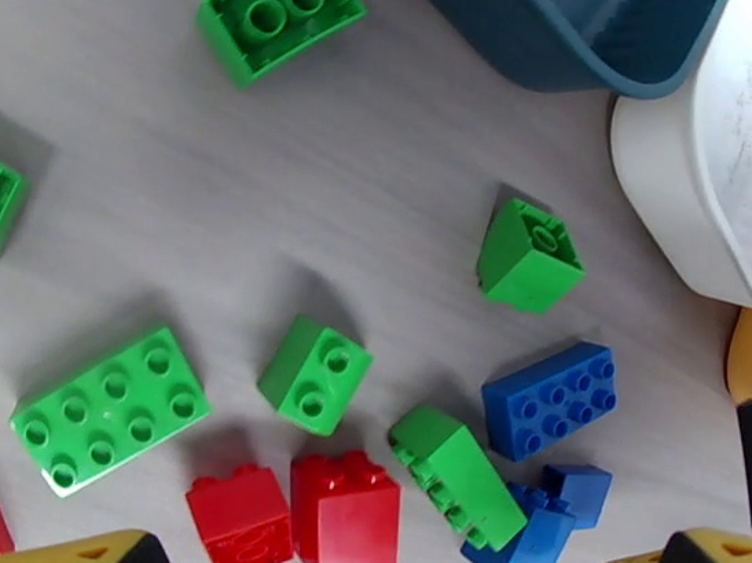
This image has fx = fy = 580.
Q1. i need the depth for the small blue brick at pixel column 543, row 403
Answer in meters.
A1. 0.243 meters

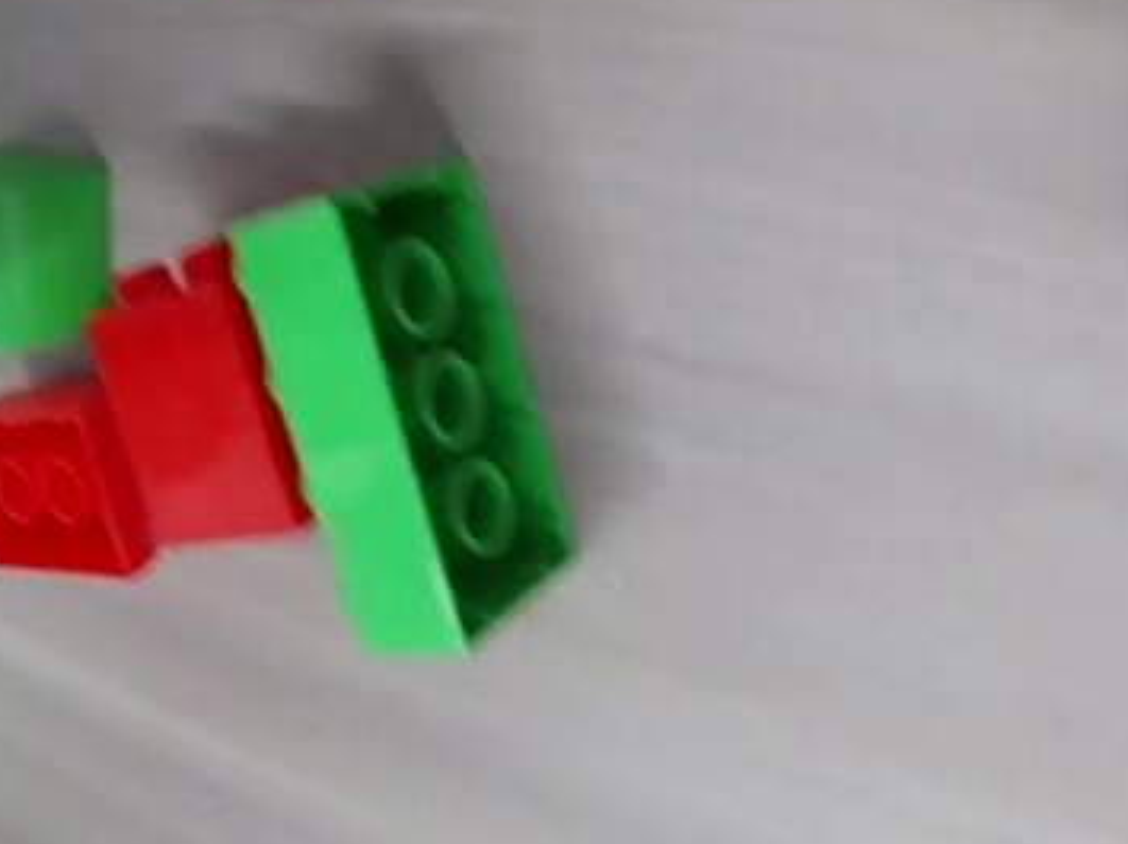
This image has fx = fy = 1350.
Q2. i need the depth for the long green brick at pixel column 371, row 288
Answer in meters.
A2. 0.169 meters

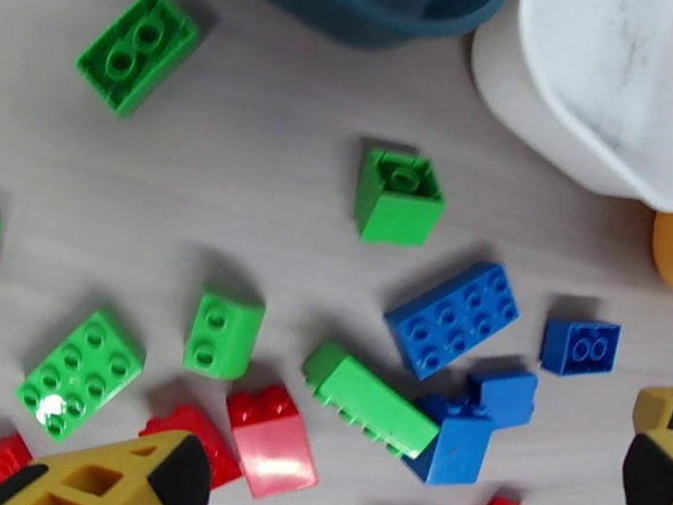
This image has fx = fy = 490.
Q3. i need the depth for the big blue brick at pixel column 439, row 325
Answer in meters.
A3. 0.233 meters

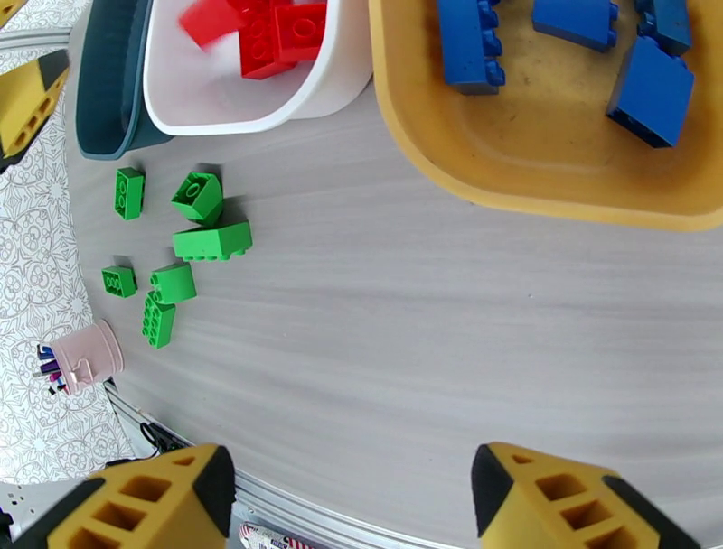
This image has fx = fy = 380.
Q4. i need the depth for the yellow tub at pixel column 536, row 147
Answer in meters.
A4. 0.162 meters

